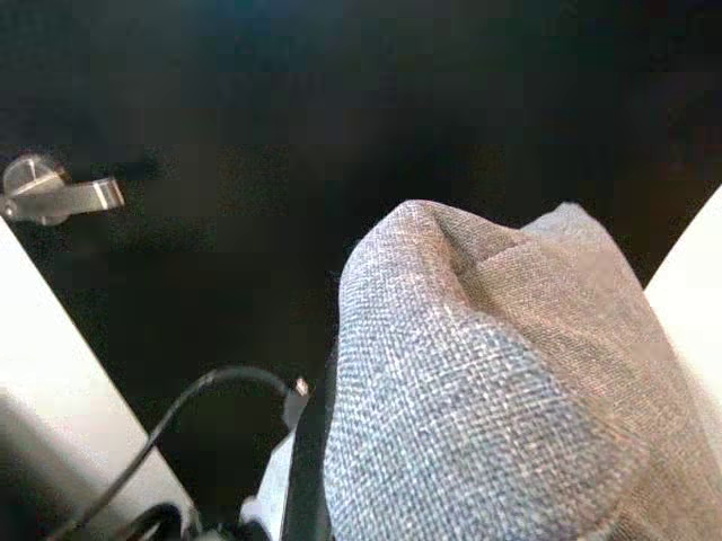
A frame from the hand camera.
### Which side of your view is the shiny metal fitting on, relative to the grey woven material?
The shiny metal fitting is to the left of the grey woven material.

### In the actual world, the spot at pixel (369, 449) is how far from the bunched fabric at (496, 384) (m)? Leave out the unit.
0.019

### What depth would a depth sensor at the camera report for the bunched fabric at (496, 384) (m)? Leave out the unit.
0.059

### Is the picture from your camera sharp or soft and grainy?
Soft and grainy

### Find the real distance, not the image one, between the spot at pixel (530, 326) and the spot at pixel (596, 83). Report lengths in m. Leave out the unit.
0.297

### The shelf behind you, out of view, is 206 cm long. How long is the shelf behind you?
206 cm

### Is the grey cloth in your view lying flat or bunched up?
Bunched up

